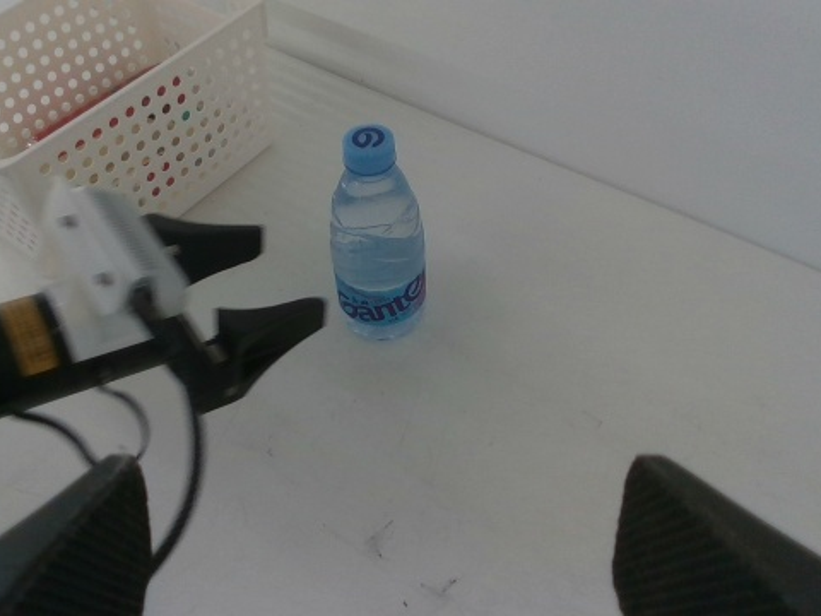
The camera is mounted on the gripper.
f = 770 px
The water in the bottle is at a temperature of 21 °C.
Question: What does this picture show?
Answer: A robot arm with a black gripper is next to a clear plastic water bottle with a blue cap on a white surface, with a white perforated basket in the corner.

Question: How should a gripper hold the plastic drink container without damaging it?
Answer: Grip it gently around the middle and keep it upright, so the thin plastic isn't crushed.

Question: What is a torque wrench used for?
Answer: It is used to tighten nuts and bolts to a specific torque.

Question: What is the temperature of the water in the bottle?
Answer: 21 °C

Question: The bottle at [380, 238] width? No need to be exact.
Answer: 6 centimetres

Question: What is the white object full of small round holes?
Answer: A plastic basket

